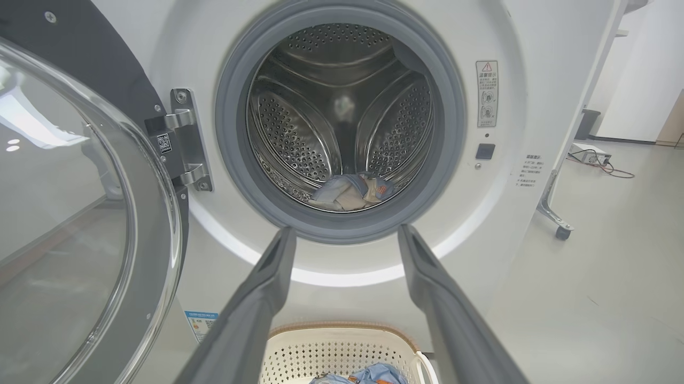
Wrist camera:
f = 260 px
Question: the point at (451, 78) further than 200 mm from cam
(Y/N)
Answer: Y

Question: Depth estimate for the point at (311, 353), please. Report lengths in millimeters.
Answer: approx. 414 mm

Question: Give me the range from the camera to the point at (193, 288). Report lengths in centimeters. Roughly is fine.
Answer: approx. 42 cm

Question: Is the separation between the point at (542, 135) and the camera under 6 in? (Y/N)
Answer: N

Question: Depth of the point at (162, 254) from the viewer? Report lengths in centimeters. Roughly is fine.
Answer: approx. 25 cm

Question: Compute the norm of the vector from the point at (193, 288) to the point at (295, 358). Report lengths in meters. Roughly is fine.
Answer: approx. 0.20 m

